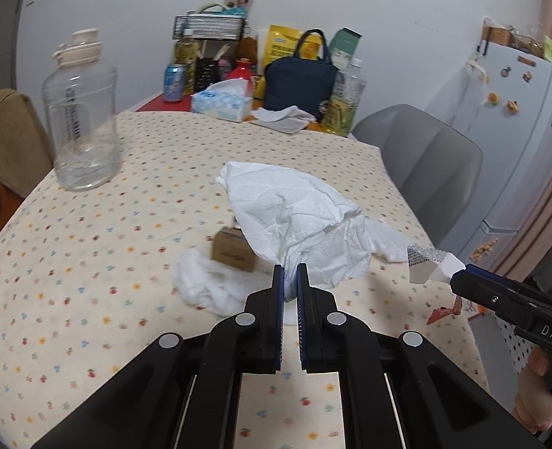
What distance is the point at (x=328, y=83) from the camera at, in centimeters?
61.2 centimeters.

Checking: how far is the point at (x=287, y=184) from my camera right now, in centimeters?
13.1 centimeters.

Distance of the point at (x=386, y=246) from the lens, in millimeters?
295 millimeters.

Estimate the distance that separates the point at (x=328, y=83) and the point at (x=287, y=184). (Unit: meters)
0.629 meters.

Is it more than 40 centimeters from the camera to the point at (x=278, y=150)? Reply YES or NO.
YES.

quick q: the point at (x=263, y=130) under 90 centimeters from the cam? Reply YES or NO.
YES.

